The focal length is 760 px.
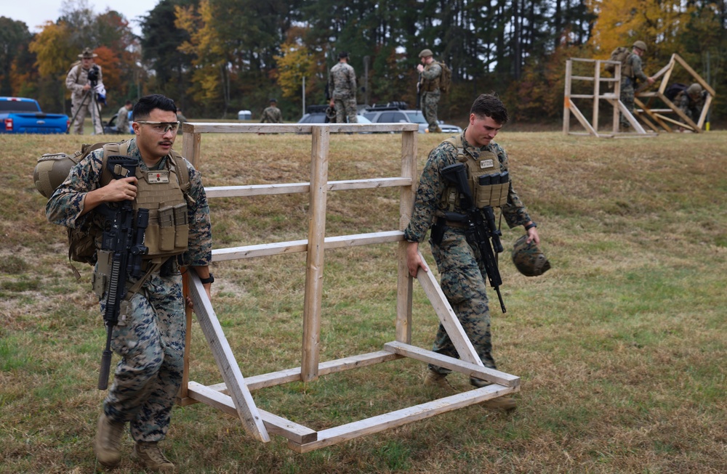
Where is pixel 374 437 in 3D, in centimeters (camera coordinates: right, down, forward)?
(7, 121, 461)

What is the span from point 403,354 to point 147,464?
2.16 m

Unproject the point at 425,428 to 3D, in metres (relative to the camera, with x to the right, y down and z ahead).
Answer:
(0.39, 1.19, 4.75)

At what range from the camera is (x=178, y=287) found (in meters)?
4.07

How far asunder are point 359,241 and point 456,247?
65cm

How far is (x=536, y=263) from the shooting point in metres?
5.46

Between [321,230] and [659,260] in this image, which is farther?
[659,260]

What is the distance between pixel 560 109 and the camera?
4319 cm

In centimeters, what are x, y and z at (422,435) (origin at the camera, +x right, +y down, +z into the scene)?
(36, 121, 462)

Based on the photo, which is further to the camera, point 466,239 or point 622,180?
point 622,180

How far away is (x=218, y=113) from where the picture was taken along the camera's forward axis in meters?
64.9

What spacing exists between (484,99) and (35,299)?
15.5ft

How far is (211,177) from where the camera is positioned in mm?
10852

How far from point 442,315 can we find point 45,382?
9.00 ft

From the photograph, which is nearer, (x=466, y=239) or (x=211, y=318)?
(x=211, y=318)

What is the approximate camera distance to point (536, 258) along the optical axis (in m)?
5.46

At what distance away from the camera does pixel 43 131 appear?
2061 cm

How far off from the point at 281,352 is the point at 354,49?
51929 mm

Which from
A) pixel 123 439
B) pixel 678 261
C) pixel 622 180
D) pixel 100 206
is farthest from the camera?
pixel 622 180

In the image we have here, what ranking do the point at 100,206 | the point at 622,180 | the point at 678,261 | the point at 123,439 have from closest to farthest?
the point at 100,206
the point at 123,439
the point at 678,261
the point at 622,180

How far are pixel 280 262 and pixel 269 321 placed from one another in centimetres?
200

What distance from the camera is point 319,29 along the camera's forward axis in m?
58.2

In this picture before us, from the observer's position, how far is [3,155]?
10430 millimetres
